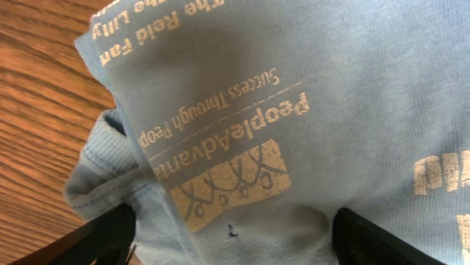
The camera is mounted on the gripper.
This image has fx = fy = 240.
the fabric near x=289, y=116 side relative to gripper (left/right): right
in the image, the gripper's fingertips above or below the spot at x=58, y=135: below
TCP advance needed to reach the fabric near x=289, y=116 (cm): 1.7
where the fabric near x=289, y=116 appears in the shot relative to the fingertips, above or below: above
